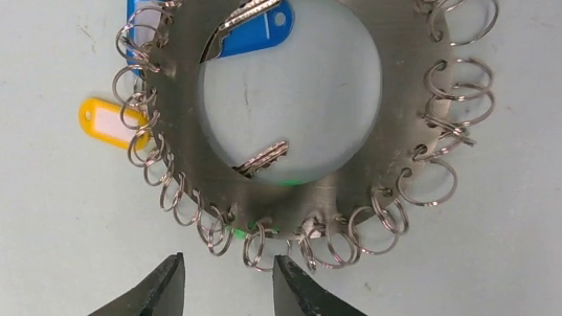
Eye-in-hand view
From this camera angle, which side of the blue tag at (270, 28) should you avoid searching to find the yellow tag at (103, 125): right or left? right
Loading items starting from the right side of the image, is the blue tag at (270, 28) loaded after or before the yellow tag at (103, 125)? before
